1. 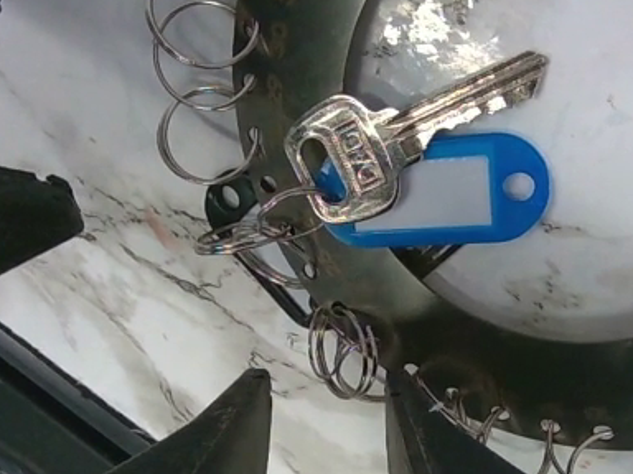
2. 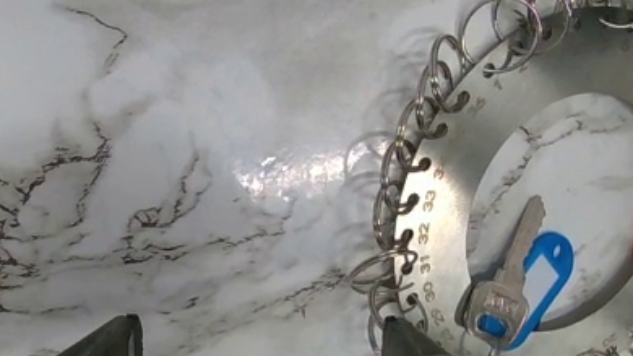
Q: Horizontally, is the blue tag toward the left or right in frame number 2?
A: right
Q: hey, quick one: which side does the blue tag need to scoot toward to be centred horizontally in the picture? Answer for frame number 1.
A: left
